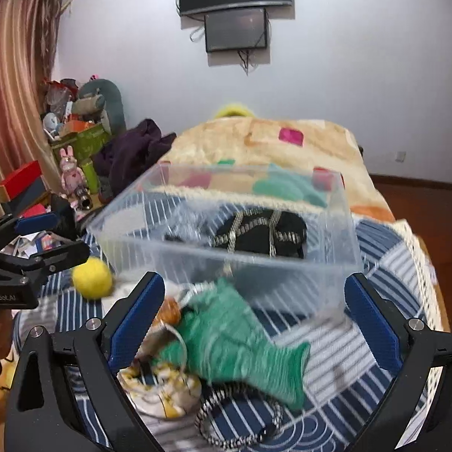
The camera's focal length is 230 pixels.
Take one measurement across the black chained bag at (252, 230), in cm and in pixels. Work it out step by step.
Actual size ≈ 10.1 cm
Endpoints: (218, 227), (306, 236)
Size in the image = √((306 - 218)² + (236 - 227)²) = 88 px
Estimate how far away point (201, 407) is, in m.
0.125
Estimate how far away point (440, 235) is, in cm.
112.2
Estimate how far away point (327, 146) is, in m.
0.731
